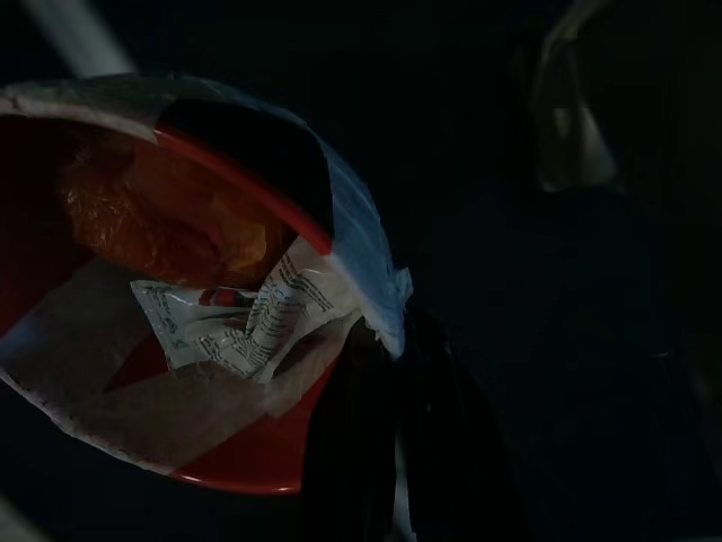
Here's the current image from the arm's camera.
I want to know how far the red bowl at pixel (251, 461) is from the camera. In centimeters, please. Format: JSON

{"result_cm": 13.2}

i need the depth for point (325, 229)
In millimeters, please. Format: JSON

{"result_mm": 70}

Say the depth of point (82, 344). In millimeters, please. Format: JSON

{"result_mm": 136}

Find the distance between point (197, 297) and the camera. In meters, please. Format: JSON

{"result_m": 0.135}

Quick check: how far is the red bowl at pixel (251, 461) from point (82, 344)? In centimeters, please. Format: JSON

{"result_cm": 6.1}

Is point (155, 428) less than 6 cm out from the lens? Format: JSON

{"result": false}

